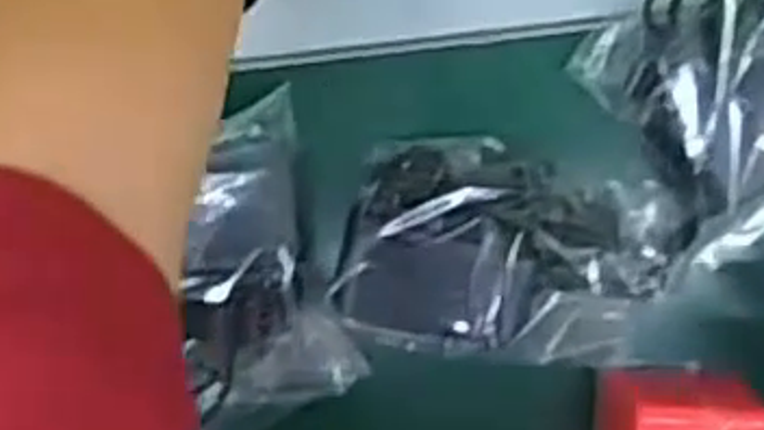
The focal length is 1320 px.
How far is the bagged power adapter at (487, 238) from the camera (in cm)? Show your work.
Endpoints: (339, 249), (682, 249)
Physical span: about 12.4 cm
Apparent span = 682 - 339 = 343 px
Depth = focal length * physical span / apparent span = 1320 * 12.4 / 343 = 47.7 cm
